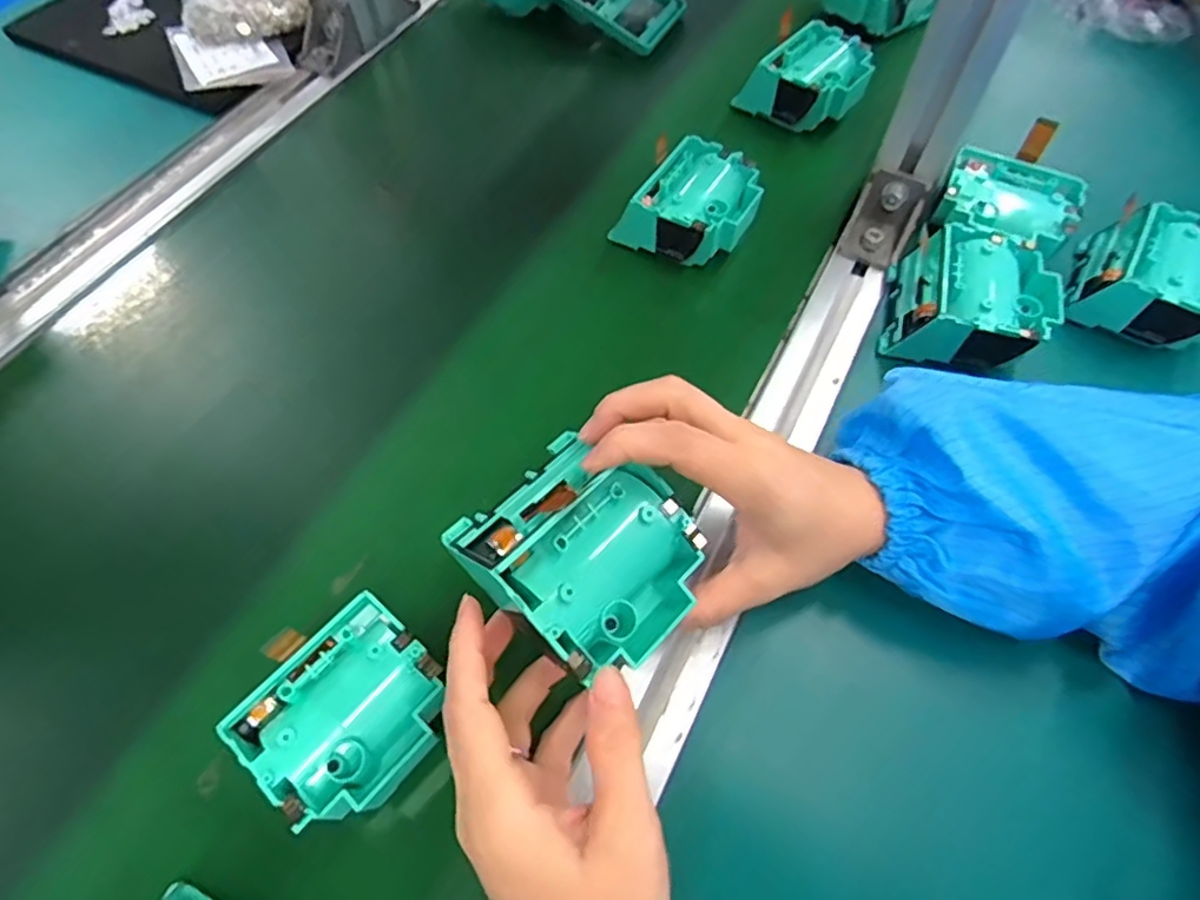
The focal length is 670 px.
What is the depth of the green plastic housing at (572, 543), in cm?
25.0
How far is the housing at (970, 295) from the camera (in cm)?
37.9
